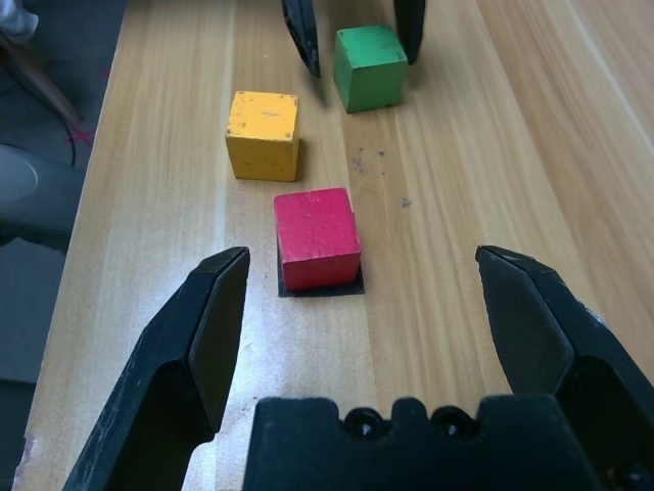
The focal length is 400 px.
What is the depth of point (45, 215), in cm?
41.4
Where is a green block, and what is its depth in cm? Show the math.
Pixel: (371, 65)
Edge pixels: (365, 27), (376, 108)
Size in pixels = √((376 - 365)² + (108 - 27)²) = 82 px
Real size ≈ 5.4 cm
Depth = focal length · real size / size in pixels = 400 · 5.4 / 82 = 26.3 cm
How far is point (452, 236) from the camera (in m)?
0.247
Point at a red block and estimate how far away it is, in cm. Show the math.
Pixel: (317, 227)
Edge pixels: (312, 192), (324, 286)
Size in pixels = √((324 - 312)² + (286 - 192)²) = 95 px
Real size ≈ 5.2 cm
Depth = focal length · real size / size in pixels = 400 · 5.2 / 95 = 21.9 cm
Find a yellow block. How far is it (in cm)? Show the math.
Pixel: (262, 137)
Edge pixels: (259, 179), (265, 93)
Size in pixels = √((265 - 259)² + (179 - 93)²) = 86 px
Real size ≈ 5.2 cm
Depth = focal length · real size / size in pixels = 400 · 5.2 / 86 = 24.2 cm
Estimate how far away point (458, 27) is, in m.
0.345
